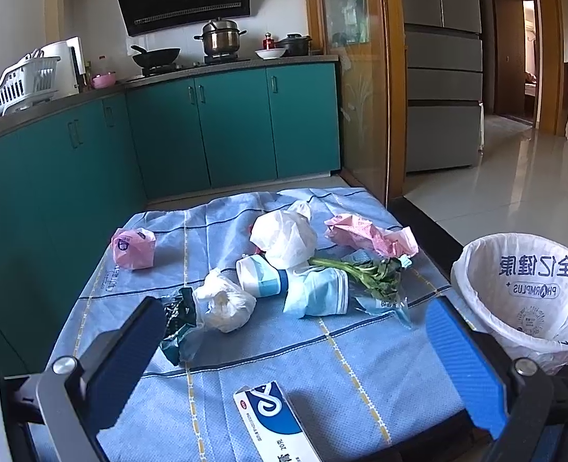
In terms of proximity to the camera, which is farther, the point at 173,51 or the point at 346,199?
the point at 173,51

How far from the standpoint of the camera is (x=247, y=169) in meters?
1.98

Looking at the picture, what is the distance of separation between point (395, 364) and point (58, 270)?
38.14 inches

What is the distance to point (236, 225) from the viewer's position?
22.87 inches

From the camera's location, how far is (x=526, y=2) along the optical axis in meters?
2.83

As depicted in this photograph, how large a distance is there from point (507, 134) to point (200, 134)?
3.34 m

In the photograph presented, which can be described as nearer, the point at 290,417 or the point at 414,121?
the point at 290,417

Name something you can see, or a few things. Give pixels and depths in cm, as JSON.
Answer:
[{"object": "blue cloth", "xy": [359, 370], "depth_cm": 30.0}, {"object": "green vegetable stalk", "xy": [359, 274], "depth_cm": 35.6}, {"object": "white-and-blue ointment box", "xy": [289, 443], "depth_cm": 22.0}, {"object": "dark green wrapper", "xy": [177, 318], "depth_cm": 31.5}]

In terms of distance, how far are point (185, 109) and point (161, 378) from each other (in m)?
1.73

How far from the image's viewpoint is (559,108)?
273.1 cm

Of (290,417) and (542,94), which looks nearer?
(290,417)

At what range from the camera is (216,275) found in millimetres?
387

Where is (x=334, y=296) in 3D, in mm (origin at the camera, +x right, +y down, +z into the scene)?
(56, 74, 354)

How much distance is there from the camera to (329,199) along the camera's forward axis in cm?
65.2

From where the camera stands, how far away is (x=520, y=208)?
1519mm

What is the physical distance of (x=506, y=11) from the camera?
3076mm

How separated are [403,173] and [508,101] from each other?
397.6 centimetres

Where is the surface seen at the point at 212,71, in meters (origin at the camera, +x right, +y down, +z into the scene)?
(-0.417, -0.910, 1.648)
